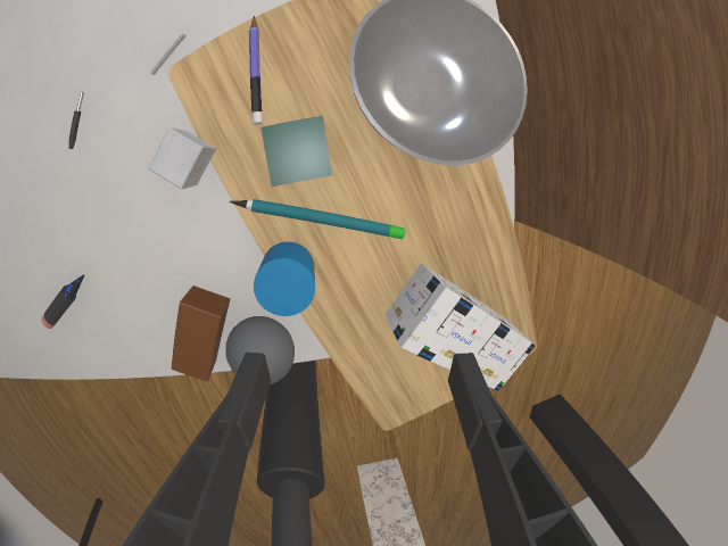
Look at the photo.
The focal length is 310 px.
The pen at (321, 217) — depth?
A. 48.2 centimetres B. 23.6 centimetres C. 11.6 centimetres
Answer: B
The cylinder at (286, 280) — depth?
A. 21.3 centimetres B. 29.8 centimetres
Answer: A
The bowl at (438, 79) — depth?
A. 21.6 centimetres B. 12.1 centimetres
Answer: A
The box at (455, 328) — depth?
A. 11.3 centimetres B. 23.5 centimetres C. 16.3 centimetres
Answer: B
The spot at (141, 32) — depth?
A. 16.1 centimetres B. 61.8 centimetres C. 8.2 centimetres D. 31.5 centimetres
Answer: A
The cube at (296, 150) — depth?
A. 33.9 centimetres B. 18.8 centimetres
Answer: B
